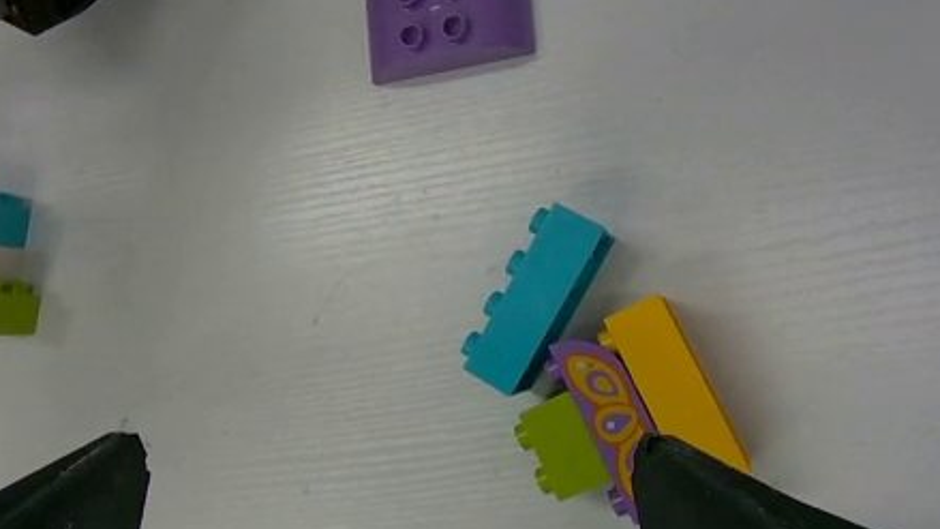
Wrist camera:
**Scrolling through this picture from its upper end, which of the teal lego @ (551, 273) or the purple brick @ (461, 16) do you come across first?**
the purple brick

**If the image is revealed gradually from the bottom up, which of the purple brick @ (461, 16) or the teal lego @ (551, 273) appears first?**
the teal lego

